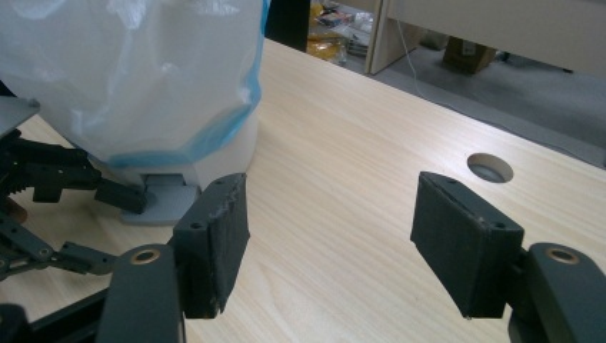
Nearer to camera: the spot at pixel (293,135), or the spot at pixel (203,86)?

spot at pixel (203,86)

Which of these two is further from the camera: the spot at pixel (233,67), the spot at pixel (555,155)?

spot at pixel (555,155)

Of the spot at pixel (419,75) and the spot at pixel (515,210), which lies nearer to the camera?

spot at pixel (515,210)

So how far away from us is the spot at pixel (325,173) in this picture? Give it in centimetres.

34.2

